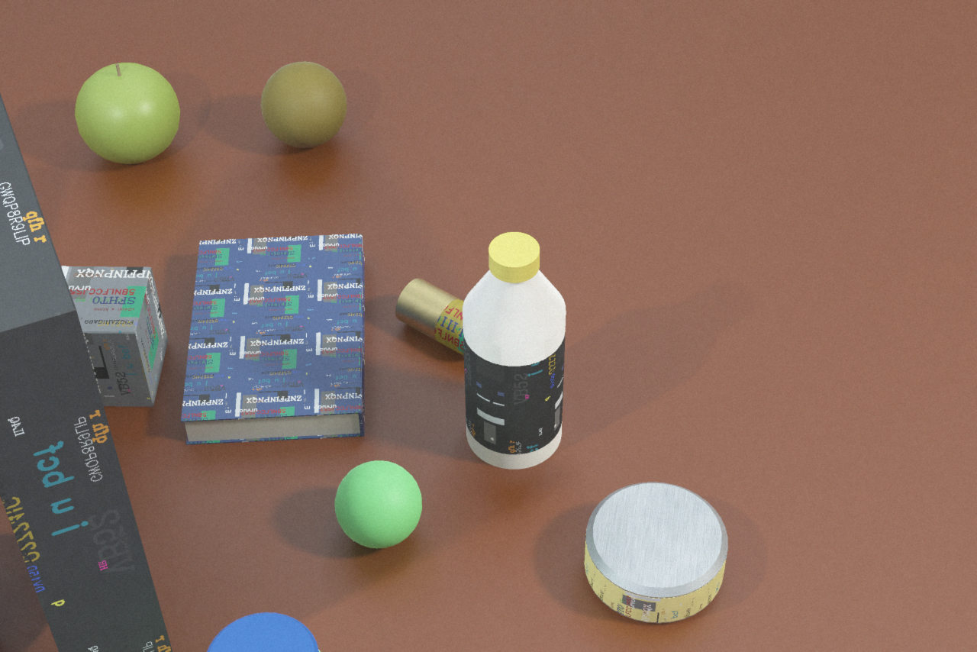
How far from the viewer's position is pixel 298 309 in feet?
3.62

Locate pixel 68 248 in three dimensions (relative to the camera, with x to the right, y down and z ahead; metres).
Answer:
(-0.311, -0.057, 1.183)

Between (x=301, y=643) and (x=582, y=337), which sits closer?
(x=301, y=643)

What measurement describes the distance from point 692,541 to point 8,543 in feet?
1.39

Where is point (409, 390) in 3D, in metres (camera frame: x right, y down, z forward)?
(-0.054, 0.044, 1.082)

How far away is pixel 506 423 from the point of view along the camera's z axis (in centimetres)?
100.2

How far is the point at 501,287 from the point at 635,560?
17.9cm

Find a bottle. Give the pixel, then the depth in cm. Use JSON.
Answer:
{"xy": [514, 357], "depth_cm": 95.7}

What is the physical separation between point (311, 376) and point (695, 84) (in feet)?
1.47

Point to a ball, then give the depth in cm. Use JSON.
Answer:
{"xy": [378, 504], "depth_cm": 95.6}

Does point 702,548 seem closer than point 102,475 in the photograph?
No

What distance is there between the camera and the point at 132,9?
1392mm

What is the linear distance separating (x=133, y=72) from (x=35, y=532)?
51.8cm

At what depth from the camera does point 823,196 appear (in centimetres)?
121.4

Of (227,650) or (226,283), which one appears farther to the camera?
(226,283)

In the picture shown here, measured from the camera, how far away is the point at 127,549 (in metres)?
0.83

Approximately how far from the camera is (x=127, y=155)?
1.22m

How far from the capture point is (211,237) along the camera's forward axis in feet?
3.90

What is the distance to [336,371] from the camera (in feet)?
3.49
